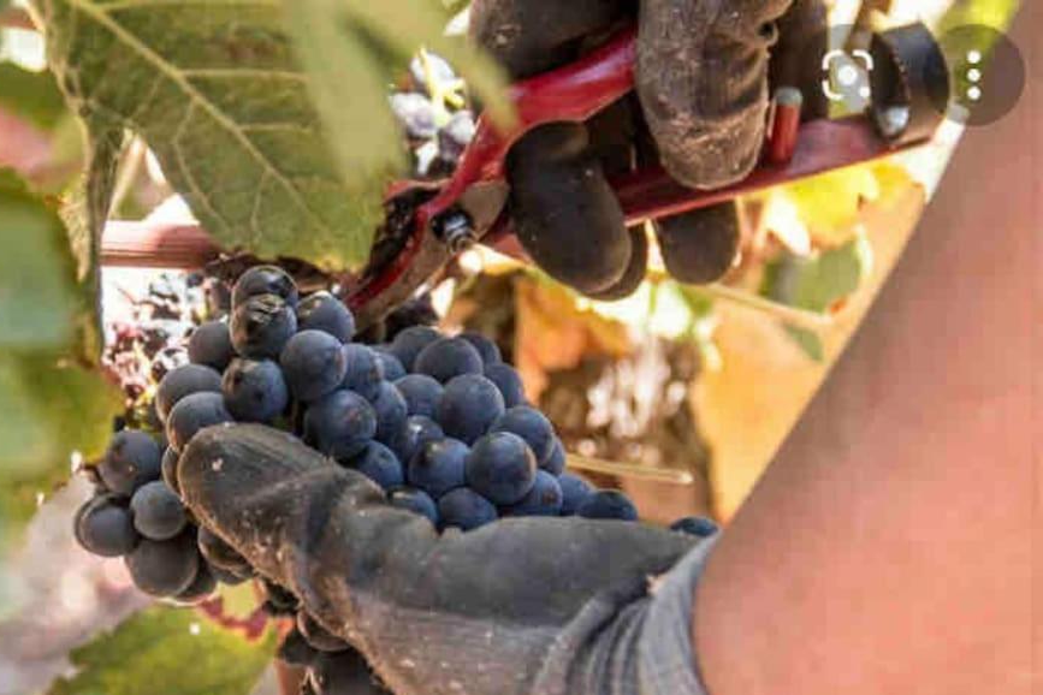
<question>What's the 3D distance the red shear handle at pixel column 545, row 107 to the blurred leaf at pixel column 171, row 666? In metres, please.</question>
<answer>0.156 m</answer>
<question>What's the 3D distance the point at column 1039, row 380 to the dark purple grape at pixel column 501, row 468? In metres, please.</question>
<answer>0.164 m</answer>
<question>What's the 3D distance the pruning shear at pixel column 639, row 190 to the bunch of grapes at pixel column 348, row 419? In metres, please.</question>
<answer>0.125 m</answer>
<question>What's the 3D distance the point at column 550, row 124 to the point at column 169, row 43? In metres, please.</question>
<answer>0.156 m</answer>
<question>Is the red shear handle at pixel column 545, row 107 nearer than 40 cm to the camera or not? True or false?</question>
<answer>False</answer>
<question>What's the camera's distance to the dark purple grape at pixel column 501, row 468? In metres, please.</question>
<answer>0.545 m</answer>
